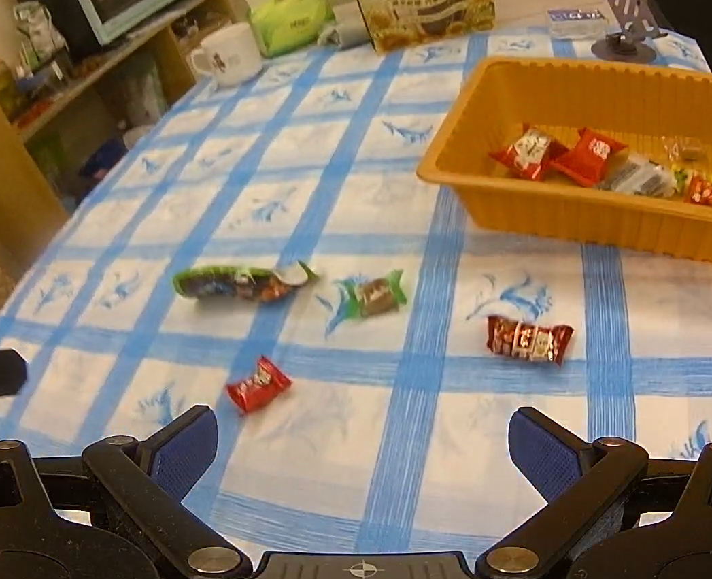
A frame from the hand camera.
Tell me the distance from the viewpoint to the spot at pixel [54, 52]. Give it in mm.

1083 mm

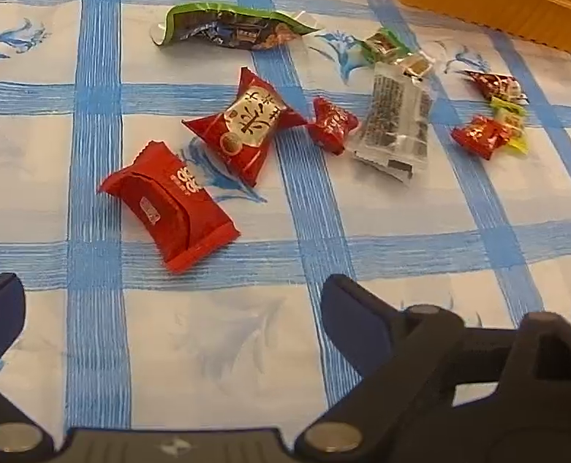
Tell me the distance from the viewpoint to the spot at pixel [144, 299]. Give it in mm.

250 mm

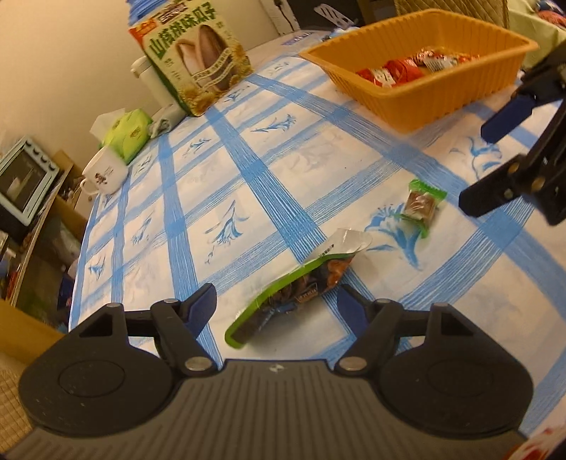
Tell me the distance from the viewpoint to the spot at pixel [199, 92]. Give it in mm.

483 mm

